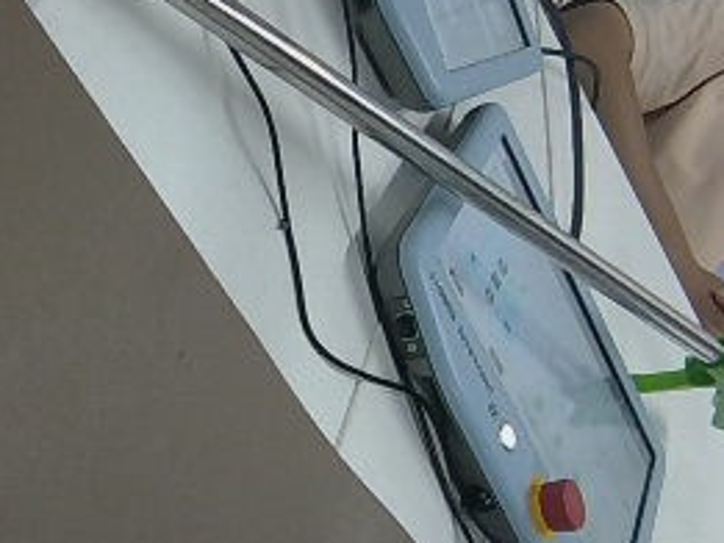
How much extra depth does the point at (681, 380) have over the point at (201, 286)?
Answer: 59.8 centimeters
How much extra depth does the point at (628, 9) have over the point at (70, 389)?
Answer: 110.3 centimeters
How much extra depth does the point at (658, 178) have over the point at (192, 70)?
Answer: 77.6 centimeters
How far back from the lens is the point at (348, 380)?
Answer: 66.3 centimeters
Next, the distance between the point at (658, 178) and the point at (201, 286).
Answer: 106.5 centimeters
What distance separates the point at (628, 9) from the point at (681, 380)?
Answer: 57.5 centimeters
